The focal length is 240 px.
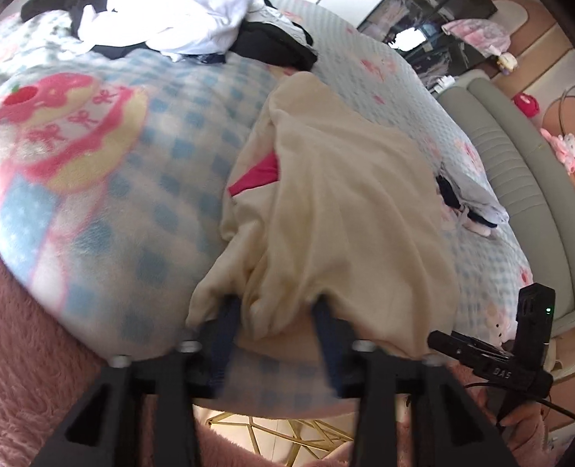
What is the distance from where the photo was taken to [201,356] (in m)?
0.070

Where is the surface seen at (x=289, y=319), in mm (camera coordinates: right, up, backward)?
(1, -44, -116)

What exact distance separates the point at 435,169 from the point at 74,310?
670 mm

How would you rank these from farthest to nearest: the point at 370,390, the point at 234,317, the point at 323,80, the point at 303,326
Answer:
the point at 323,80, the point at 303,326, the point at 234,317, the point at 370,390

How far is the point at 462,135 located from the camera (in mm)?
766

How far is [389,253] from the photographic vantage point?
0.571 ft

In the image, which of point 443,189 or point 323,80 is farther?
point 443,189

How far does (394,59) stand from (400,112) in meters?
0.641

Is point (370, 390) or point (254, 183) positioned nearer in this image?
point (370, 390)

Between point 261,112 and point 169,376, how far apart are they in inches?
8.30

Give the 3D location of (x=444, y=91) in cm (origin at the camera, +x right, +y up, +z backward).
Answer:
(108.4, 97.2, -113.9)

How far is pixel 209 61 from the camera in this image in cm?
21.1

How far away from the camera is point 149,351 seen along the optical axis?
94mm

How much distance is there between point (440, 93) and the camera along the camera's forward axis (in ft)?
3.854

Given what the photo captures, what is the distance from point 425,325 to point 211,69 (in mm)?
331

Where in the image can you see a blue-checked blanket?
[144, 223]

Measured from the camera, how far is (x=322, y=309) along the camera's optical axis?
0.108 meters

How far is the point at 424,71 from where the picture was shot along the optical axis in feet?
5.230

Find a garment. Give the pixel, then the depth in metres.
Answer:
(329, 215), 0.143 metres
